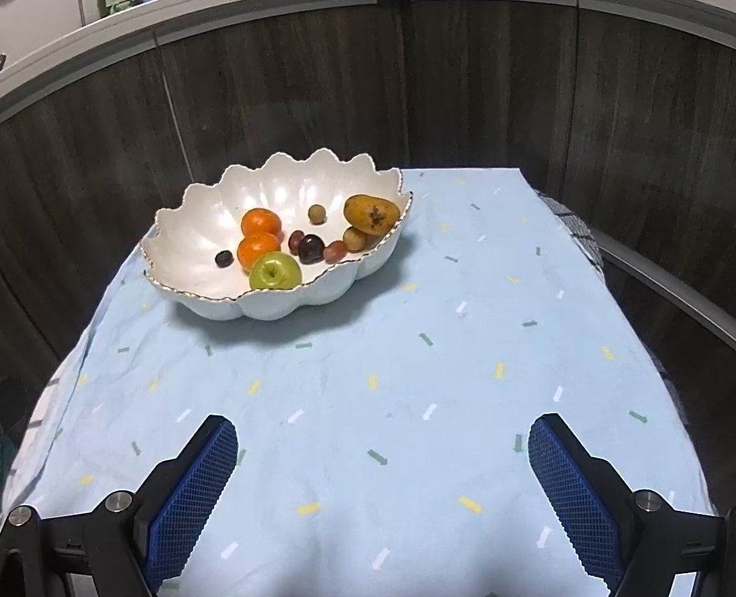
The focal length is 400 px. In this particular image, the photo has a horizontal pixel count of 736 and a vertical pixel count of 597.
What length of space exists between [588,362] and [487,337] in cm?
8.6

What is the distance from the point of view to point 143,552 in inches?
2.24

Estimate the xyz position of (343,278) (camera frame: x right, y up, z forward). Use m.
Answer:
(-0.019, 0.016, 0.311)

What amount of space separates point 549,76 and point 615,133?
0.401 feet

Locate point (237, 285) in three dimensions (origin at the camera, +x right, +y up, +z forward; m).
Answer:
(-0.134, 0.013, 0.390)

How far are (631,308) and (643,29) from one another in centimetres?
38.5

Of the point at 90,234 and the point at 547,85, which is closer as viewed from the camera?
the point at 547,85

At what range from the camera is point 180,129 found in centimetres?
54.3

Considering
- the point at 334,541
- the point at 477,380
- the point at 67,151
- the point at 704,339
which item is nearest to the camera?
the point at 334,541

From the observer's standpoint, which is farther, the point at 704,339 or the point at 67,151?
the point at 67,151

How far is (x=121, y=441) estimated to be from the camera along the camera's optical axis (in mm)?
263

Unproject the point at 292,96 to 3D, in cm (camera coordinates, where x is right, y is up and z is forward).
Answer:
(-13.3, 35.1, 61.5)

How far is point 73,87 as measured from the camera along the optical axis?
15.81 inches

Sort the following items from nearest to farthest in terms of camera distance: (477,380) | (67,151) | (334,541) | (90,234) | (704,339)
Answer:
(334,541), (477,380), (704,339), (67,151), (90,234)

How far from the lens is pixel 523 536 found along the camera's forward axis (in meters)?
0.188

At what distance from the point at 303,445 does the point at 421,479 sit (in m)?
0.083

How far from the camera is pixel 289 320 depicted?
1.162 ft

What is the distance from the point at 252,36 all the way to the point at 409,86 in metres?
0.326

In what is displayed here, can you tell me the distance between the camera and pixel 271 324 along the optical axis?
0.353 m

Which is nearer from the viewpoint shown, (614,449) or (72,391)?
(614,449)

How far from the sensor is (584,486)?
0.071 meters

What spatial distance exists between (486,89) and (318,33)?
0.299 metres

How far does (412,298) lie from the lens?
36.0 centimetres
